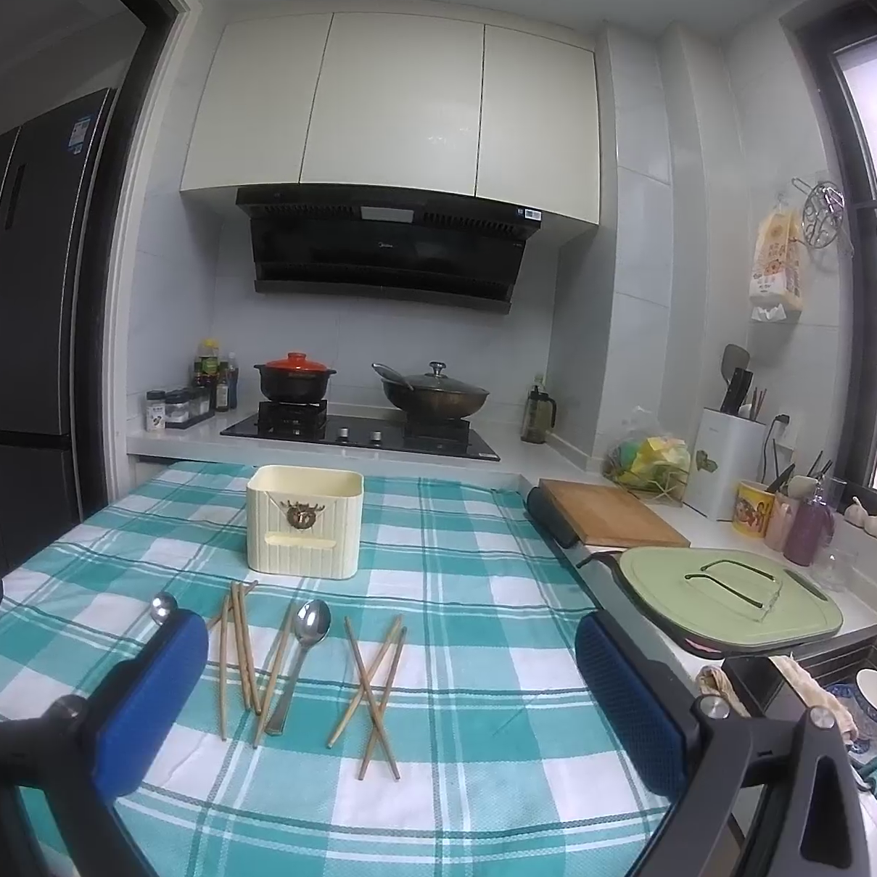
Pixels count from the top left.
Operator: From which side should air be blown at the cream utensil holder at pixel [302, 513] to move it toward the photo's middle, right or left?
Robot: left
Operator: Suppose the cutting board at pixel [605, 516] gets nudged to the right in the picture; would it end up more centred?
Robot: no
